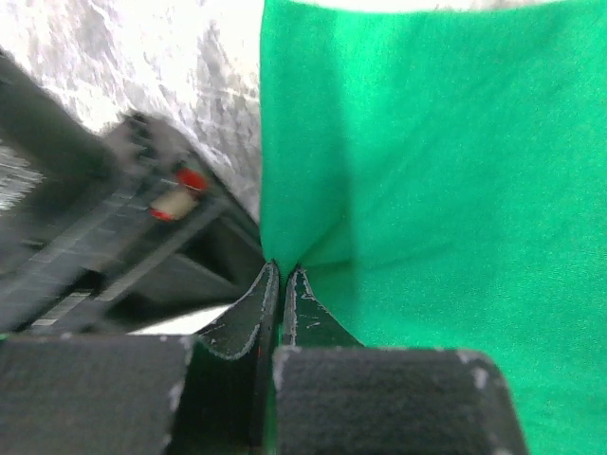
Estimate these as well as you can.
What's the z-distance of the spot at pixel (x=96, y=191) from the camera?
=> 114 millimetres
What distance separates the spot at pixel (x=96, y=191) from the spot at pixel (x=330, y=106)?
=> 111 millimetres
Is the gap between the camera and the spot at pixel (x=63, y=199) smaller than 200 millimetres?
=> Yes
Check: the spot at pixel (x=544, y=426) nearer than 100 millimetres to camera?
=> No
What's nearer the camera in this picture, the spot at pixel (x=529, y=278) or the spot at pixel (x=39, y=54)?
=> The spot at pixel (x=529, y=278)
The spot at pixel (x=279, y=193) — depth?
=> 178 millimetres
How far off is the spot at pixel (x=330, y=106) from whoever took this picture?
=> 179 millimetres
